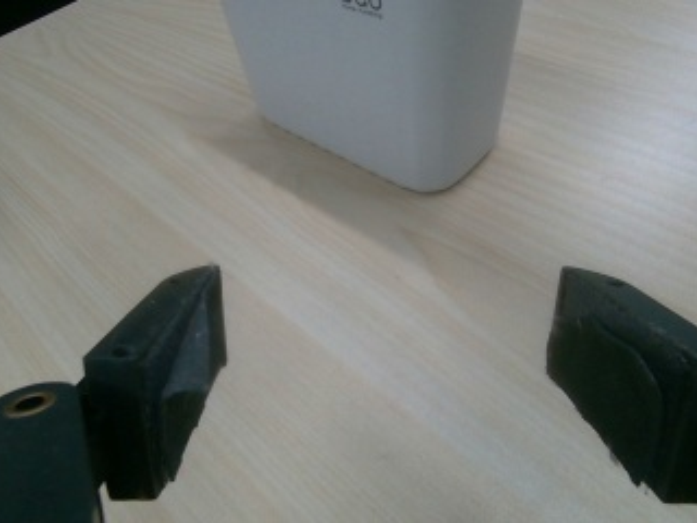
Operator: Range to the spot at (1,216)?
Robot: 27.0 centimeters
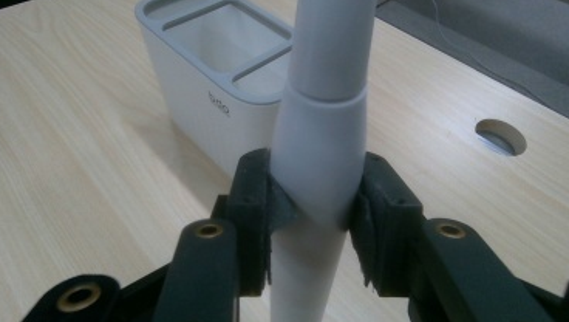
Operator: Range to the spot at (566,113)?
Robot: 130.3 centimeters
